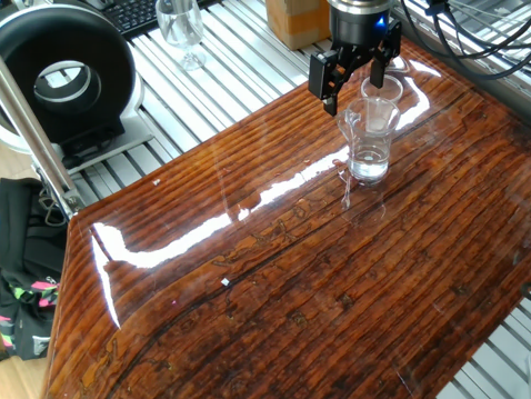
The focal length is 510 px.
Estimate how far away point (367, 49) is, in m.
0.679
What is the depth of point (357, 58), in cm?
66.3
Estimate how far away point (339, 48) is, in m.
0.649
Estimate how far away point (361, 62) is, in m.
0.690
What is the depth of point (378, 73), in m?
0.747
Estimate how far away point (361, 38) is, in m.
0.628
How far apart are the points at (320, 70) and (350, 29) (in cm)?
6.3
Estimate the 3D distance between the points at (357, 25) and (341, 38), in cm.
3.0
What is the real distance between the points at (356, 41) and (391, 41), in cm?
10.0
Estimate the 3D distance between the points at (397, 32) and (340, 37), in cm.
10.3
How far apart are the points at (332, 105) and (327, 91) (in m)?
0.035
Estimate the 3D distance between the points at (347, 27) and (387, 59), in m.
0.118
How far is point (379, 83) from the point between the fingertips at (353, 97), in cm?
4.4
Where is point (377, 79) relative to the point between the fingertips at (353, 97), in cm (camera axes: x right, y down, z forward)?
3.4, -2.8, 0.8
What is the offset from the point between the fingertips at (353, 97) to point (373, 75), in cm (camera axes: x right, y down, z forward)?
3.0, -3.4, 0.8
